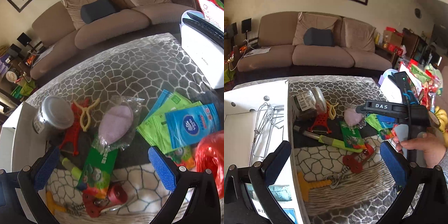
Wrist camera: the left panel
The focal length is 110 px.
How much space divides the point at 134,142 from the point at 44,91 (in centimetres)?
45.1

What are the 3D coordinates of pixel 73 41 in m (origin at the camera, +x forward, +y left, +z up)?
(0.729, 0.321, 0.603)

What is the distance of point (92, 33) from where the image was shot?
2.185 feet

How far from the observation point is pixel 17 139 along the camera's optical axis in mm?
165

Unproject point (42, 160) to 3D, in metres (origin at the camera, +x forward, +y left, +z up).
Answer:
(0.077, 0.064, -0.045)

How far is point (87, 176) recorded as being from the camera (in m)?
0.158

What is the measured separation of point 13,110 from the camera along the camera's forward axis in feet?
3.060

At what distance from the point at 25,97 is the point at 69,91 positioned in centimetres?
138.4

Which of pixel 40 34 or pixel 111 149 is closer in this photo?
pixel 111 149

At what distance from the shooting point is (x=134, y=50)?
308 mm

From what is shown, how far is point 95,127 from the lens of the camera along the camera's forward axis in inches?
9.11

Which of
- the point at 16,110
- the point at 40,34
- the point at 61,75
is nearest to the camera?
the point at 16,110

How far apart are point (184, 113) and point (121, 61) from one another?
23.2cm

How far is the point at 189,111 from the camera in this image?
16.1 centimetres

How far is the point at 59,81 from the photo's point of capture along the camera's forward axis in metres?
0.404

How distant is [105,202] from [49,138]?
0.209 metres

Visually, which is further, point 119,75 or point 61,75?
point 61,75

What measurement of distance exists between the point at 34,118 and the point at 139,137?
0.237m

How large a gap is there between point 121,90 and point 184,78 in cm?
15.9

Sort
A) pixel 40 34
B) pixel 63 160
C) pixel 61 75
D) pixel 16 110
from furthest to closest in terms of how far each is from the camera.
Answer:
pixel 40 34 > pixel 61 75 > pixel 16 110 > pixel 63 160

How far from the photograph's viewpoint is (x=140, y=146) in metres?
0.178

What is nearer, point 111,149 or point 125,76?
point 111,149

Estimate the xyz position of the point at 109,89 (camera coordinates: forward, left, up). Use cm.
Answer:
(26.9, 0.6, 5.7)
